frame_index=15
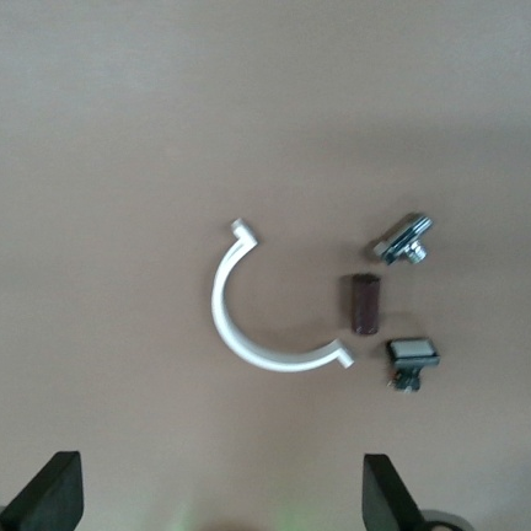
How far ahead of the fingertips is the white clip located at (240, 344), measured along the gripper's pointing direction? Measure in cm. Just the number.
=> 35
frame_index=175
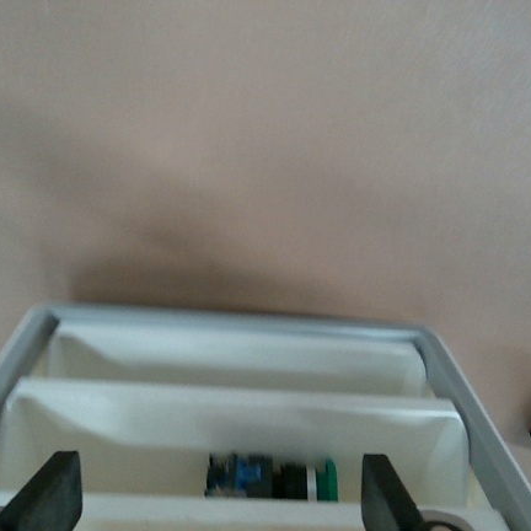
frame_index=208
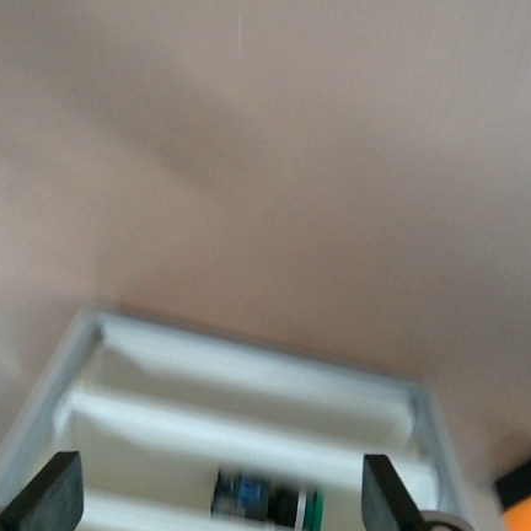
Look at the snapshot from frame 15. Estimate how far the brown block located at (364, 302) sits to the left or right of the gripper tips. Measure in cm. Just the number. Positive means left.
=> -12
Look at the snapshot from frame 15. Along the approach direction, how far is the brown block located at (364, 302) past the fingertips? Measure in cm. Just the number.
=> 33
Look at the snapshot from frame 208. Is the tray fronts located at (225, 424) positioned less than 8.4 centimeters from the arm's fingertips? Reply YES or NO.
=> NO
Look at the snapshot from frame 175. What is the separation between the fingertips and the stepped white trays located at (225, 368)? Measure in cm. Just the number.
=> 17
